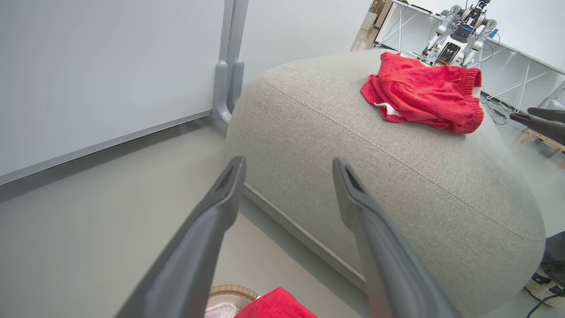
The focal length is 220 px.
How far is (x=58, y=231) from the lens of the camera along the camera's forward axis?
37.8 cm

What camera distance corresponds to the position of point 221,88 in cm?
65.1

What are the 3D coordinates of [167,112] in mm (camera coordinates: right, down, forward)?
(-306, -106, 564)

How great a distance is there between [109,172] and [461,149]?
0.720 metres

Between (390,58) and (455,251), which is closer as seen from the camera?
(455,251)

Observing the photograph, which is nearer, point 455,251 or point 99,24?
point 455,251

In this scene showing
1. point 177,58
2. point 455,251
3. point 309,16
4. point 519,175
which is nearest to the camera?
point 455,251

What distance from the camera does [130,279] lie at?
36.1 centimetres

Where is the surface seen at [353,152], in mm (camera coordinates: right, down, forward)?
(103, 0, 315)

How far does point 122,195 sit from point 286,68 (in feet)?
1.481

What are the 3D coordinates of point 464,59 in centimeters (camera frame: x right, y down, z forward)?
(170.6, -87.6, 195.5)

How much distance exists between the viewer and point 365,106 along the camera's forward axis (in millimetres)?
353

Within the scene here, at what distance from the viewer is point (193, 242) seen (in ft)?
0.208

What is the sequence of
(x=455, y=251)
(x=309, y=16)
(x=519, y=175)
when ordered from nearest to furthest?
(x=455, y=251) → (x=519, y=175) → (x=309, y=16)

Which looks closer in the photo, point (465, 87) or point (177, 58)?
point (465, 87)

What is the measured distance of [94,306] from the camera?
31.9 cm

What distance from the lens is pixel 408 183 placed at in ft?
0.957

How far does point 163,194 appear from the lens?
501 millimetres

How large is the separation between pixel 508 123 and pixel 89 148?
348.3cm

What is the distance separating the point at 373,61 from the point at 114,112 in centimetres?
63.9

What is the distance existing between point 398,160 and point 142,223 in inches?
19.51

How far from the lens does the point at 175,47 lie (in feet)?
1.577

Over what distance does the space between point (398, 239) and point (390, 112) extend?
0.304 m
